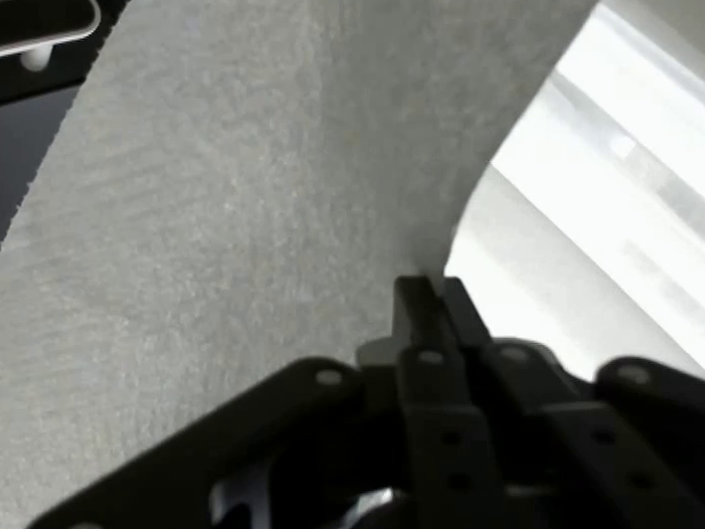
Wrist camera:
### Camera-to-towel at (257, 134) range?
18.3 cm.

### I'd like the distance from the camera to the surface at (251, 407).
11.2 cm.

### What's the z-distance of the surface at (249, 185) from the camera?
18.6 cm.

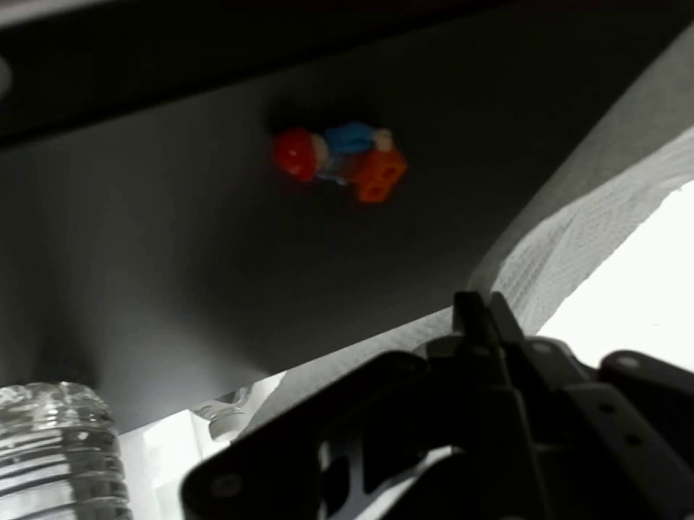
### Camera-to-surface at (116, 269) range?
17.3 cm.

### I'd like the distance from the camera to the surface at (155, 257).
17.4 cm.

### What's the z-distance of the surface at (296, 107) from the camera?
14.0 cm.

